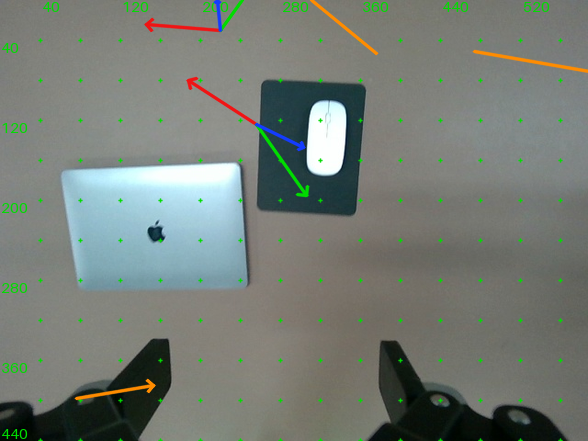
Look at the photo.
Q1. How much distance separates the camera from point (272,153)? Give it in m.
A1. 0.577

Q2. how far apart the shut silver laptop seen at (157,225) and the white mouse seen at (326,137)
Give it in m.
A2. 0.315

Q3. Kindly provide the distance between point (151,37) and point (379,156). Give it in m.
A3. 0.406

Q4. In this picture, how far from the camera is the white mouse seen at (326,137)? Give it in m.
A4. 0.547

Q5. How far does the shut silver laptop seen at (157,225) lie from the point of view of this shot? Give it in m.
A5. 0.598

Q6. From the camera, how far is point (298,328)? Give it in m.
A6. 0.630

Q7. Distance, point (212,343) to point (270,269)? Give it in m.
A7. 0.176

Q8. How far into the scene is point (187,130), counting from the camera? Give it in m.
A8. 0.576

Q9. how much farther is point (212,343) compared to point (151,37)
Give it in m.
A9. 0.089

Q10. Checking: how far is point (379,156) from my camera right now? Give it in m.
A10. 0.571

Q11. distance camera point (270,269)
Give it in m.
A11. 0.612

